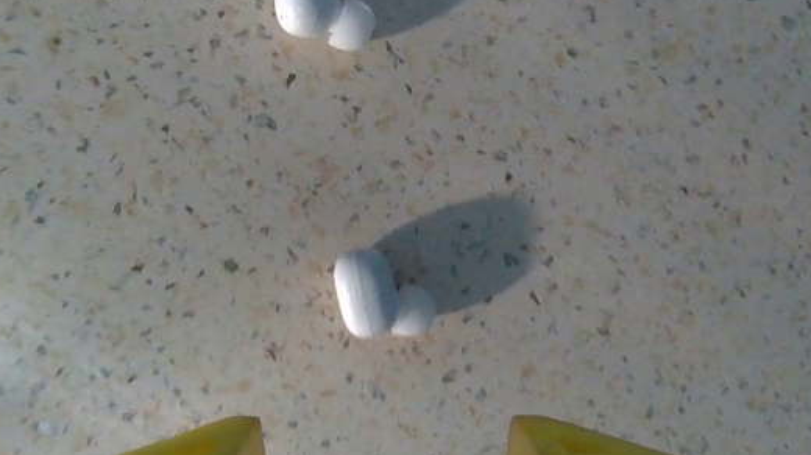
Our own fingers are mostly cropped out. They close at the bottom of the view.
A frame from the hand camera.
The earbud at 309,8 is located 3.7 inches from the end effector's fingertips.
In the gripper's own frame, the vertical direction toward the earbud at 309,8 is up.
